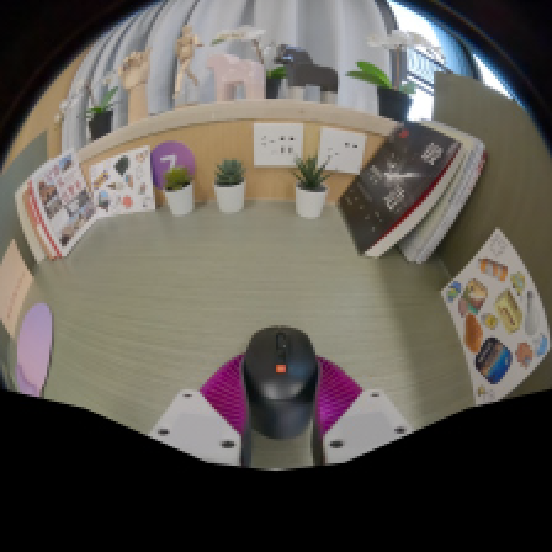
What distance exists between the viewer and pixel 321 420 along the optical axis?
7.7cm

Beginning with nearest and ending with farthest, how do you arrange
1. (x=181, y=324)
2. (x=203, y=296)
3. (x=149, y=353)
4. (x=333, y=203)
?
(x=149, y=353), (x=181, y=324), (x=203, y=296), (x=333, y=203)

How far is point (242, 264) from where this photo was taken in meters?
0.30

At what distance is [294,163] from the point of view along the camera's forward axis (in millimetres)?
368

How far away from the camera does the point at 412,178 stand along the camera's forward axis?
9.55 inches

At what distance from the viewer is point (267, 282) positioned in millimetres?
275

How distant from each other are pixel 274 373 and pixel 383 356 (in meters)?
0.15

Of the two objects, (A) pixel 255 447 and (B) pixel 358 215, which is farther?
(B) pixel 358 215

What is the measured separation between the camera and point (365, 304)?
0.829 ft

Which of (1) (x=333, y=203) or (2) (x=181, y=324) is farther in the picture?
(1) (x=333, y=203)

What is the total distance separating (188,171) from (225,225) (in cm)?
15.3

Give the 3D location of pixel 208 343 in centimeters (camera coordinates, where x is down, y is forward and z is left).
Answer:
(7.2, 21.2, 7.2)

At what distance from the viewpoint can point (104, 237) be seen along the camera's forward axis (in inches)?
13.66

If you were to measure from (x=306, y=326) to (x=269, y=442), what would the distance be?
130 mm

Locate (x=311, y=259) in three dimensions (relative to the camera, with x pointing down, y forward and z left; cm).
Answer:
(-2.2, 30.6, -5.1)

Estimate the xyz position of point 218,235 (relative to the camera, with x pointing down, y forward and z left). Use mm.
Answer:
(-66, 344, 96)

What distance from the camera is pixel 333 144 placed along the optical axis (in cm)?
33.6

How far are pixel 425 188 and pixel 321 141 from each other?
208 mm

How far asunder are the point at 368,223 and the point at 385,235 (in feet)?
0.15

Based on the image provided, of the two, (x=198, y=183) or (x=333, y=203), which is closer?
(x=198, y=183)

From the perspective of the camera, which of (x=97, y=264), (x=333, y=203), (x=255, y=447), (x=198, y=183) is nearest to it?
(x=255, y=447)

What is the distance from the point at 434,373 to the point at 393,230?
0.665 feet

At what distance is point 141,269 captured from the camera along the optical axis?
28.4 cm
